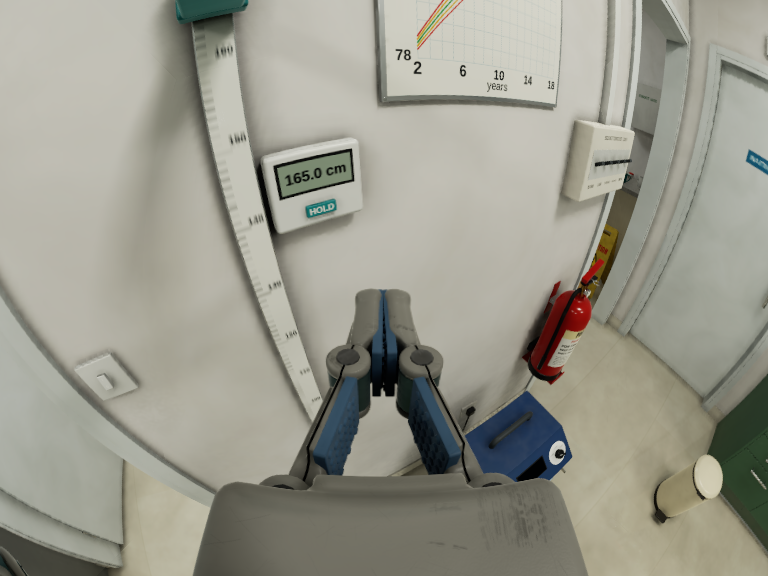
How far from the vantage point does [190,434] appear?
19.48 inches

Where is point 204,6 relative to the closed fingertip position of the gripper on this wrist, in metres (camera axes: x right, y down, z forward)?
(-0.149, -0.253, 0.012)

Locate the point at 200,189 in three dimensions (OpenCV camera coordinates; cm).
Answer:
(-21.3, -11.4, 30.0)

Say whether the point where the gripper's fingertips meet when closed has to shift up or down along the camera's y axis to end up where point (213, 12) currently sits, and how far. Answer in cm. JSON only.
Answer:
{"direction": "up", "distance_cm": 27.1}

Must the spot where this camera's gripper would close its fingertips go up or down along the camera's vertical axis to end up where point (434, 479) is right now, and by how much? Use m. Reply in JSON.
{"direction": "down", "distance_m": 0.022}

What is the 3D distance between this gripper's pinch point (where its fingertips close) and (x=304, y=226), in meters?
0.28

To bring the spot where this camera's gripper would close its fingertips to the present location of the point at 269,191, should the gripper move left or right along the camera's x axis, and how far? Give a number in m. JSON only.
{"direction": "left", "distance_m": 0.132}

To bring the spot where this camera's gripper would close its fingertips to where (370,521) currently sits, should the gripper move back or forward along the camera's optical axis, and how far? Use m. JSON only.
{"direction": "back", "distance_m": 0.093}

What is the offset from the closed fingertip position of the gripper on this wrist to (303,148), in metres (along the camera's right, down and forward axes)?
(-0.092, -0.179, 0.187)

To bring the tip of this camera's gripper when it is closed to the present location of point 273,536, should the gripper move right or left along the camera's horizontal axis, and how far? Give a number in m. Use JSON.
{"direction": "left", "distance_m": 0.018}

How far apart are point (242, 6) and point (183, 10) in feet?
0.21

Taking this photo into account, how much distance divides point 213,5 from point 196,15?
0.03m

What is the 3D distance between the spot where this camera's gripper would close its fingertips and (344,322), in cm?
41.4

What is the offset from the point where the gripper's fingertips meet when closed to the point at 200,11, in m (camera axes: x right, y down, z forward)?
(-0.160, -0.259, 0.020)

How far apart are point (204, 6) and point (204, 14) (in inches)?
1.13

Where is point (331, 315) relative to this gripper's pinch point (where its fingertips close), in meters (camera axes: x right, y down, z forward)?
(-0.089, 0.029, 0.380)

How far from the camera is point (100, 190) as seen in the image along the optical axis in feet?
0.75

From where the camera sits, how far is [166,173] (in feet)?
0.88

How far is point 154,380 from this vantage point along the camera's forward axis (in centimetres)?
39.2

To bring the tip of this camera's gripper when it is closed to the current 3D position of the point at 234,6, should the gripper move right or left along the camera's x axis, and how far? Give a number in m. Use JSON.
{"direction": "left", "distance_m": 0.135}
